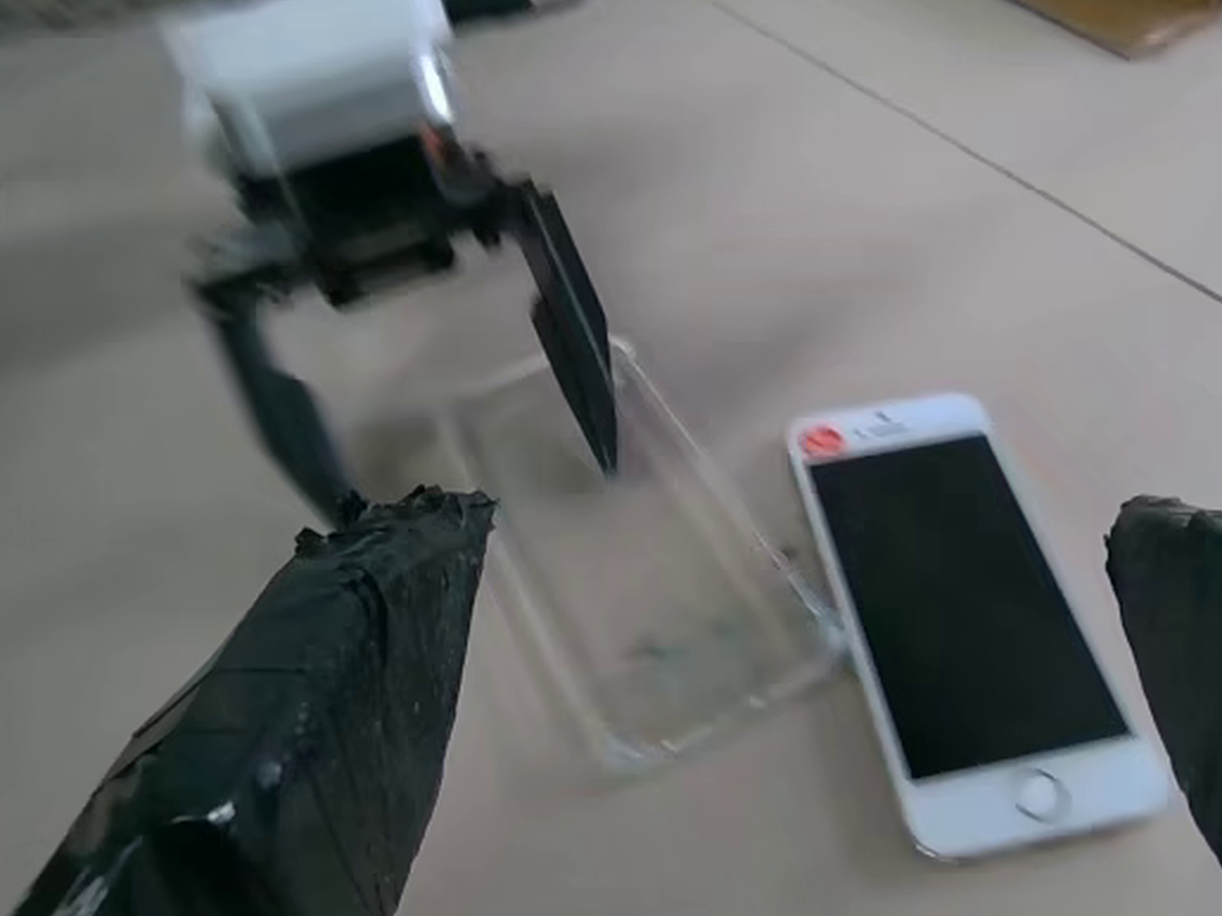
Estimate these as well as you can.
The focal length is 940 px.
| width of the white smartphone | 5.3 centimetres. |
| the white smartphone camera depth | 21.8 centimetres. |
